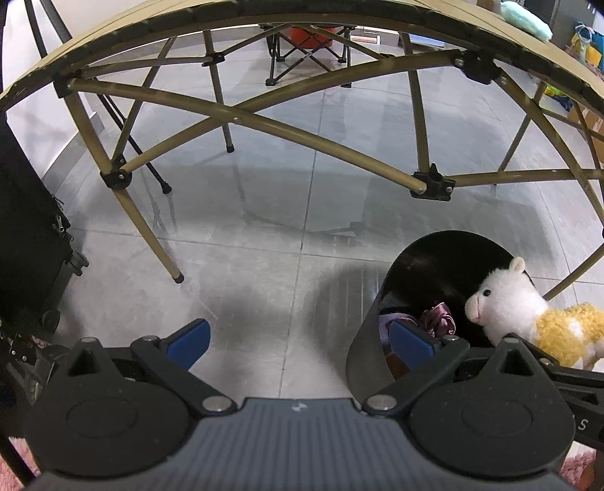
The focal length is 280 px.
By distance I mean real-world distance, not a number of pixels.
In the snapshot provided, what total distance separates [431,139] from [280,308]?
28.48 inches

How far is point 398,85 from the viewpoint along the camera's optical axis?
101.5cm

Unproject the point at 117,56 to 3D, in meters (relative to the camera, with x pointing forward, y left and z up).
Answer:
(1.438, 1.437, 1.536)

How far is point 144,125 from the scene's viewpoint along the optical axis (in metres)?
0.893

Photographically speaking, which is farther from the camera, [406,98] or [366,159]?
[406,98]

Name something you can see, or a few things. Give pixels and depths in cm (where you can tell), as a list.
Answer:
- alpaca (517,302)
- black round bin (427,260): 31.9 cm
- black case (26,234)

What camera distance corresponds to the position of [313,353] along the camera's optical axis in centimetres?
48.3

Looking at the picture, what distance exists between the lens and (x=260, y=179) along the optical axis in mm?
703

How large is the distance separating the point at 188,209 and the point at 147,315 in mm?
281

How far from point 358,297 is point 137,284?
0.479m

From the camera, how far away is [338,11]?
10.5 cm

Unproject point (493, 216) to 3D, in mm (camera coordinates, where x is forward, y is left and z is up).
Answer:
(641, -528, 99)

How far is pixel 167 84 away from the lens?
1092 mm

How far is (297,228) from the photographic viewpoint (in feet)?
2.044

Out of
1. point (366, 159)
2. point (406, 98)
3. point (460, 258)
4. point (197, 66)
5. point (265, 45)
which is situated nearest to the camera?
point (366, 159)

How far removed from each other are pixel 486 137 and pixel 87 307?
1384mm

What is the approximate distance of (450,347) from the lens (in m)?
0.085

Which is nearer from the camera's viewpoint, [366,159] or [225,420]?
[225,420]
